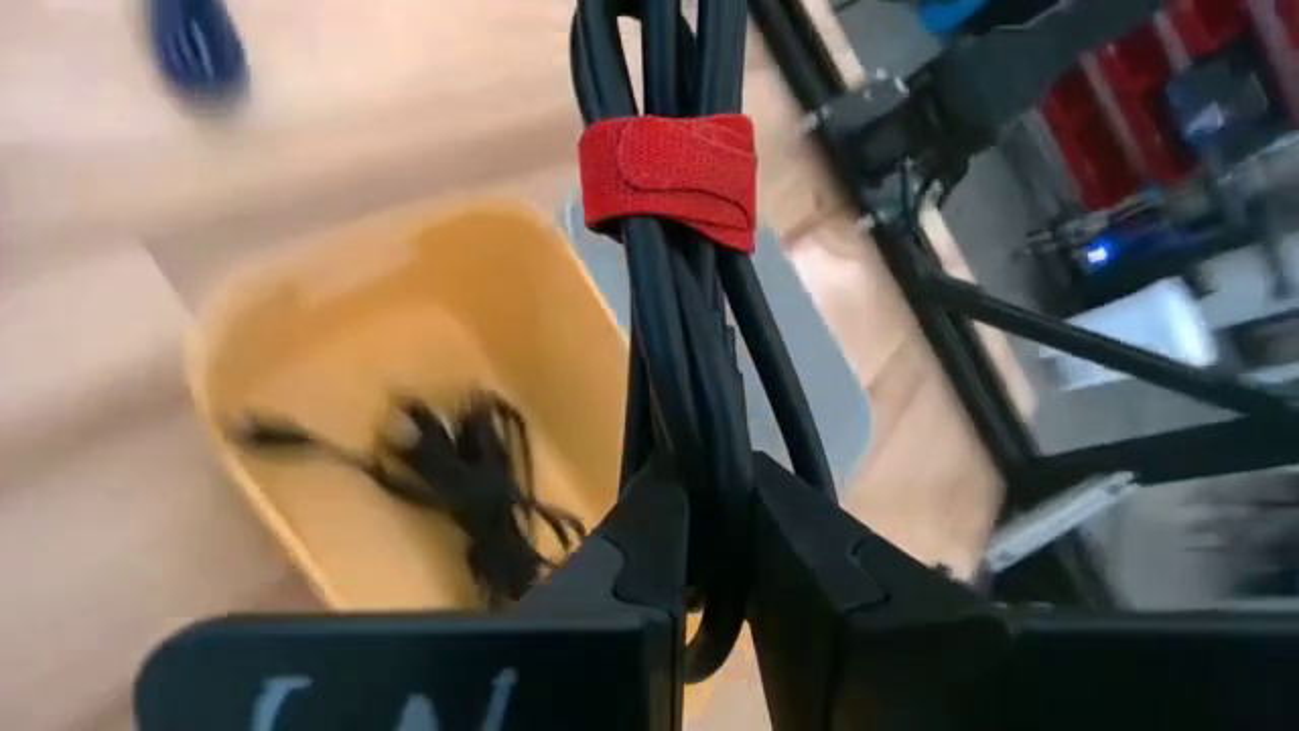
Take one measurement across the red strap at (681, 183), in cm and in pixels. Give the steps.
Actual span ≈ 2.5 cm
Opposite edges: (583, 183), (754, 183)
Apparent span = 754 − 583 = 171 px
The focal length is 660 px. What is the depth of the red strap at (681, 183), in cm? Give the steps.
Depth = focal length × actual span / apparent span = 660 × 2.5 / 171 = 9.6 cm
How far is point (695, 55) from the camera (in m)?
0.102
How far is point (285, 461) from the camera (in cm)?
25.5
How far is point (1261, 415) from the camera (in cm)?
51.9
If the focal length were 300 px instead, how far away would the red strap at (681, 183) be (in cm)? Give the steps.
Depth = focal length × actual span / apparent span = 300 × 2.5 / 171 = 4.4 cm
